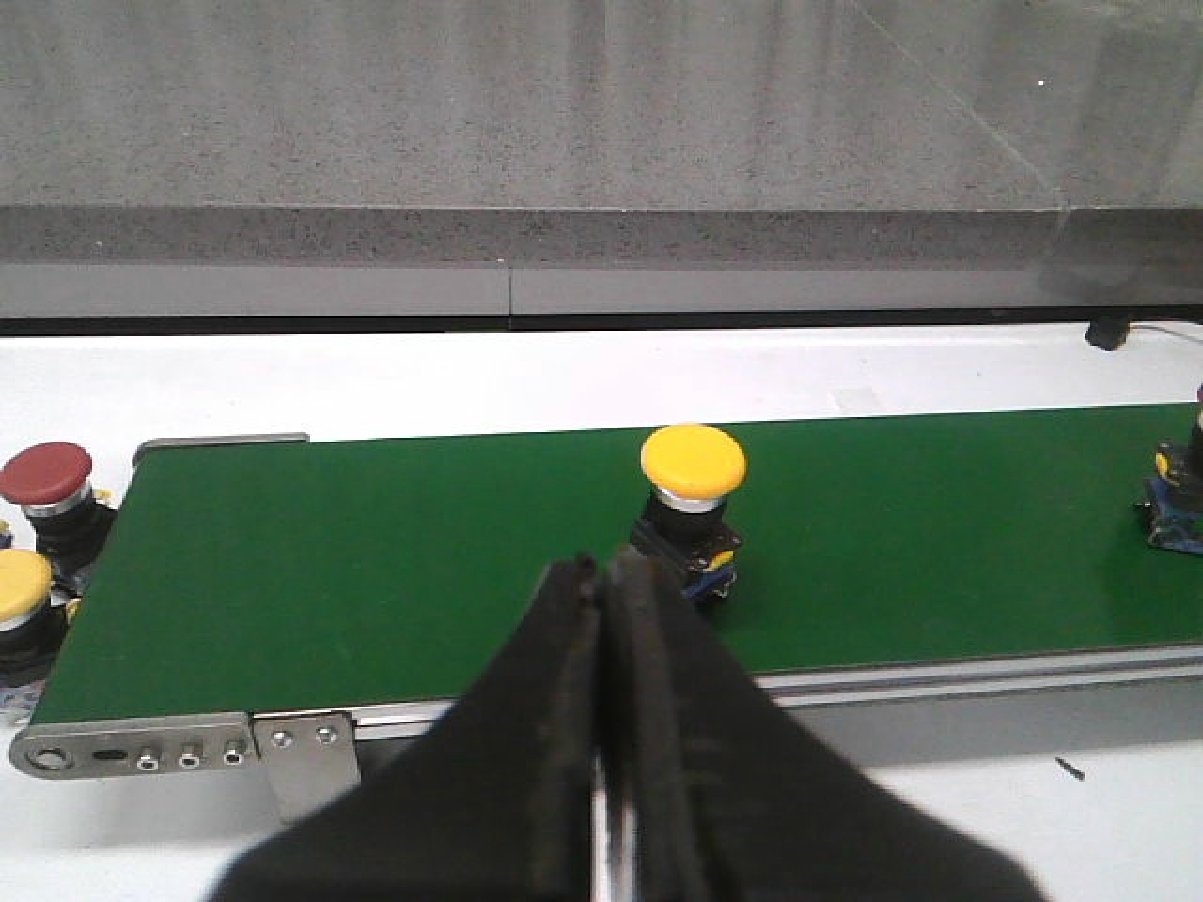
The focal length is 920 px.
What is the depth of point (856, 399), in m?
0.595
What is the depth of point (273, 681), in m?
0.336
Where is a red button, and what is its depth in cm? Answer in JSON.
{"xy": [44, 474], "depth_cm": 40.8}
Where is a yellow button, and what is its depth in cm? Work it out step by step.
Position in the image: (696, 461)
Endpoints: (641, 461), (745, 461)
Span in the image = 745 - 641 = 104 px
Real span: about 3.7 cm
Distance = focal length * real span / span in the image = 920 * 3.7 / 104 = 32.7 cm
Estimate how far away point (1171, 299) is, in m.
0.687
